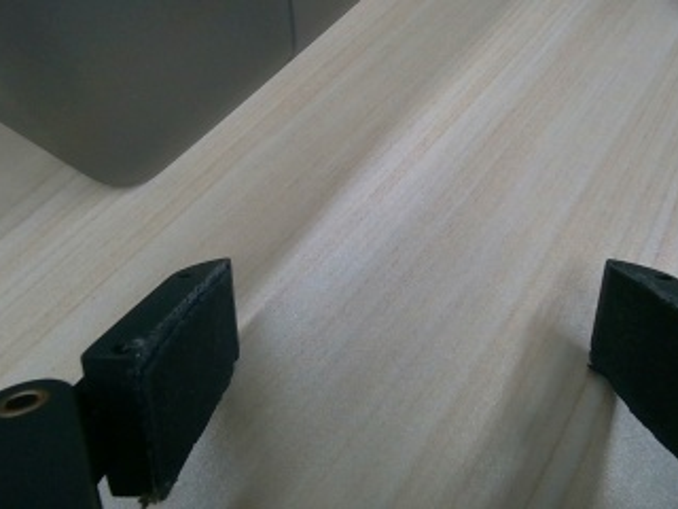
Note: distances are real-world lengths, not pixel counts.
- the spot at pixel (594, 478) / the spot at pixel (412, 60) distance: 12.7 cm
- camera proximity the spot at pixel (594, 478) vs the spot at pixel (299, 26): the spot at pixel (594, 478)
- range to the spot at pixel (424, 73): 14.5 cm
